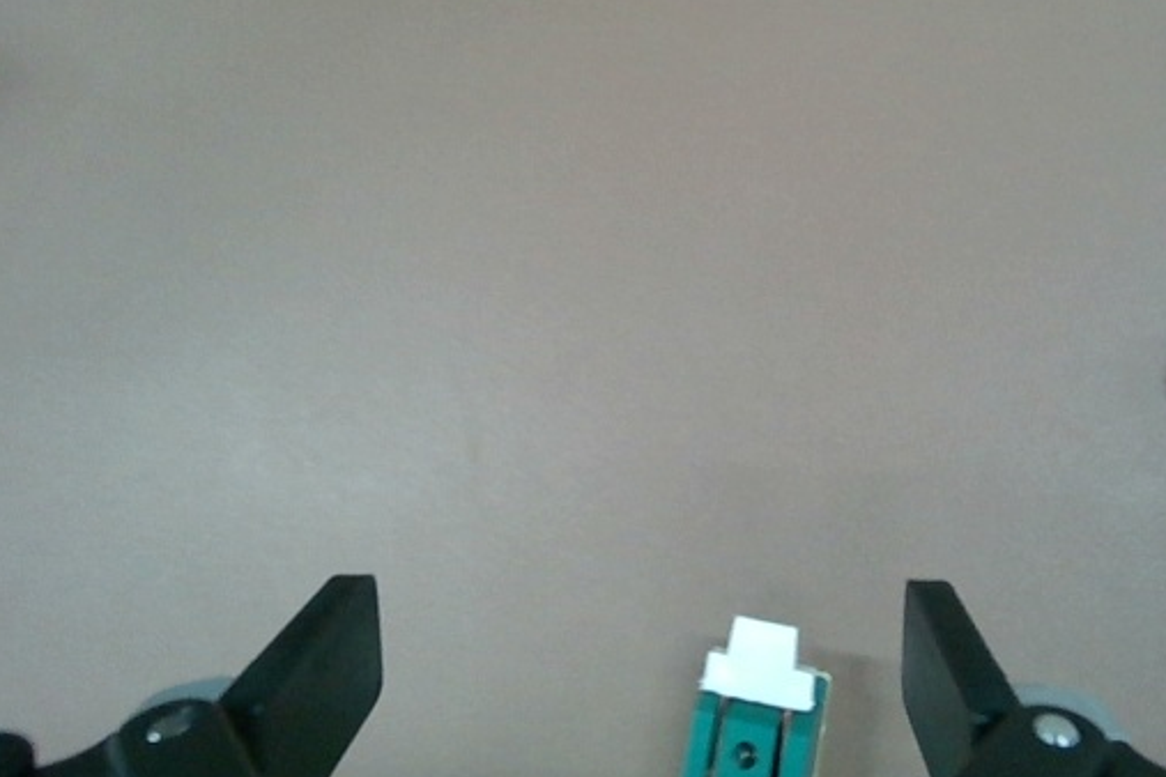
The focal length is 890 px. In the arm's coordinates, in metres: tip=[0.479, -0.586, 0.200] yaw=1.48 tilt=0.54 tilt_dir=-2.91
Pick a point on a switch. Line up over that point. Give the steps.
Switch: at (762, 741)
Going straight down, the gripper lands at: (759, 654)
Offset right in the image ≈ 0.001 m
Offset up in the image ≈ -0.028 m
Image right, in the arm's axes = (cos(yaw), sin(yaw)) = (cos(1.48), sin(1.48)) = (0.091, 0.996)
Image up, in the arm's axes = (-sin(yaw), cos(yaw)) = (-0.996, 0.091)
Move = offset right × image right + offset up × image up = 0.001 × (0.091, 0.996) + (-0.028) × (-0.996, 0.091) = (0.028, -0.002) m
Target = tip + move = (0.479, -0.586) + (0.028, -0.002) = (0.507, -0.588) m
Distance to move = √(0.028² + (-0.002)²) = 0.028 m
Lined up already (within 0.02 m)? 0.028 ≥ 0.02, so no
